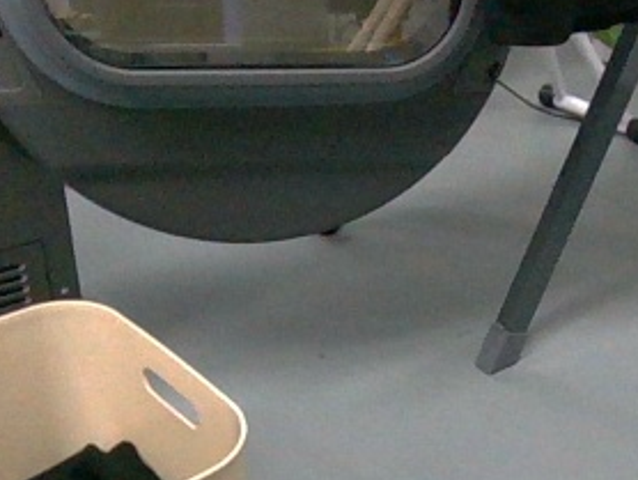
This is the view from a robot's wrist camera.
**So which is further, the spot at (83, 467) or the spot at (545, 403)?**
the spot at (545, 403)

**distance camera the spot at (19, 343)**
~71.4 centimetres

**I want to know how far the spot at (65, 352) is from the camera.**
~73.1 centimetres

**How far apart are the spot at (19, 343) and the spot at (545, 403) in real space, point to point?**
~62.3 centimetres

**What's the spatial distance between the spot at (65, 352) and the spot at (83, 467)?**
~9.6 centimetres

